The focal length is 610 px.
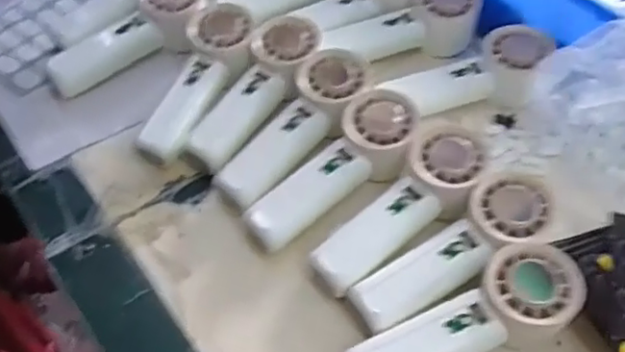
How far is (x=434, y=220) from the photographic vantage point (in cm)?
45.9

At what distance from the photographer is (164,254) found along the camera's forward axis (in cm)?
45.5

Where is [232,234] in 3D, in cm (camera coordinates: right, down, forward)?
(-6.1, 4.4, 46.5)

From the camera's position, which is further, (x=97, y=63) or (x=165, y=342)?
(x=97, y=63)

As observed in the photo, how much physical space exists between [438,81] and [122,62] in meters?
0.292

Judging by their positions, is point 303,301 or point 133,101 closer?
point 303,301

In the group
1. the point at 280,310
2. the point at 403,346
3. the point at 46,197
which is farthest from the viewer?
the point at 46,197

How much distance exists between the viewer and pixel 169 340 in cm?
40.9

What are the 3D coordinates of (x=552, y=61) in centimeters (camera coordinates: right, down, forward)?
(18.8, -9.0, 48.3)

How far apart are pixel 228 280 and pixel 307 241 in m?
0.064

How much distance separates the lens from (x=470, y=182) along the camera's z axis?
0.448m

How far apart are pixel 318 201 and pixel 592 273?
0.645ft

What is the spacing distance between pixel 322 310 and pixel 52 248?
205 millimetres

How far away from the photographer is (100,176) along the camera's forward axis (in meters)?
0.499

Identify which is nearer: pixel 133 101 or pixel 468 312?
pixel 468 312

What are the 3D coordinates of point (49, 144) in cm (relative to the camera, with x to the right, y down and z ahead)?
(-22.3, -2.6, 52.1)

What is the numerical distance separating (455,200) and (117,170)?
268mm

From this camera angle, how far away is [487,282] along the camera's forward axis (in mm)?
400

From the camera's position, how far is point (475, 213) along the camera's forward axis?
17.10 inches

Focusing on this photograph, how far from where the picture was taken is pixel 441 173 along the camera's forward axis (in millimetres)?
453

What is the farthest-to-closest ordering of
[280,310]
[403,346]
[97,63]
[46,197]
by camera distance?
[97,63]
[46,197]
[280,310]
[403,346]

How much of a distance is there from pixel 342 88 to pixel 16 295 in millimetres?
876

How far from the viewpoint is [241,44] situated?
54.6 cm
